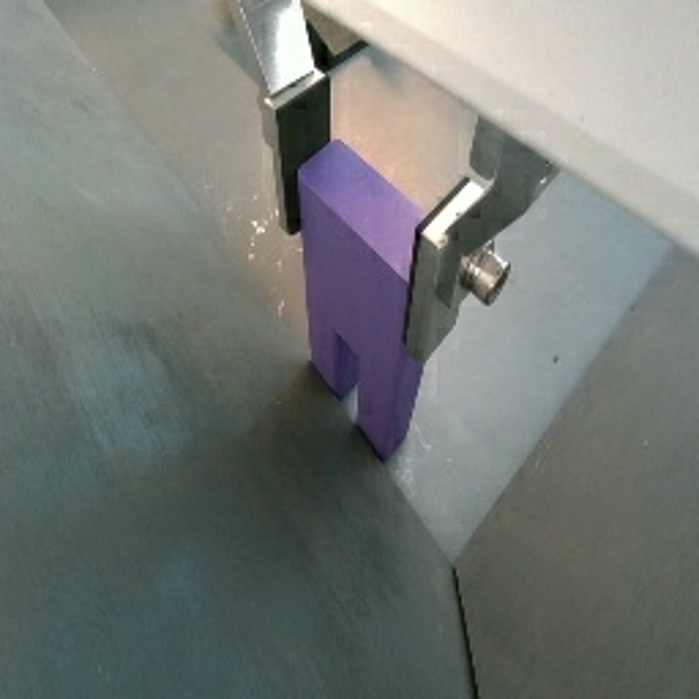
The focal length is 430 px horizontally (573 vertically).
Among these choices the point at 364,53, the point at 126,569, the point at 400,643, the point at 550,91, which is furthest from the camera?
the point at 364,53

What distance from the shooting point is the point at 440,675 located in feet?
0.439

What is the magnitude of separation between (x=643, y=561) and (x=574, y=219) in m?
0.189

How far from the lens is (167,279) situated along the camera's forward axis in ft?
0.594

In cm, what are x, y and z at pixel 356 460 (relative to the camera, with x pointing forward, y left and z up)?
(18.4, -0.6, -3.6)

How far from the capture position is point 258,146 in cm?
29.7

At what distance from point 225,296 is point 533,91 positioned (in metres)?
0.163

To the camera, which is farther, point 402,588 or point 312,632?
point 402,588

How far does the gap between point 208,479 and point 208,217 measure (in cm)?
17.4

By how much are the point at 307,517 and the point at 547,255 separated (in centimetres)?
20.3

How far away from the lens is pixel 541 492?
0.180 metres

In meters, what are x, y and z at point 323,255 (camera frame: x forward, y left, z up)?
(0.154, 0.007, 0.026)

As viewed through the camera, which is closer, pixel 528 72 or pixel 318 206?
pixel 528 72

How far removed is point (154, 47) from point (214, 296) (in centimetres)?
23.9

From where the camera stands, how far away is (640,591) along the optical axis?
0.130 meters

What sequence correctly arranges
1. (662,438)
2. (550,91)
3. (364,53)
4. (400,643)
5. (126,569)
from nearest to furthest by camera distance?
1. (550,91)
2. (126,569)
3. (400,643)
4. (662,438)
5. (364,53)

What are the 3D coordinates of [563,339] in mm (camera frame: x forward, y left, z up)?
(238, -125, 4)

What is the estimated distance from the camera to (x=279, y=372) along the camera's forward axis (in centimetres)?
19.0

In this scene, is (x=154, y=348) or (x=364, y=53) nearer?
(x=154, y=348)

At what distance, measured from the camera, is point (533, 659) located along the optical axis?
133 millimetres

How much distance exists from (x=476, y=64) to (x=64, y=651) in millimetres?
108

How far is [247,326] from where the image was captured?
0.198m

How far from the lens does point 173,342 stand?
6.13 inches
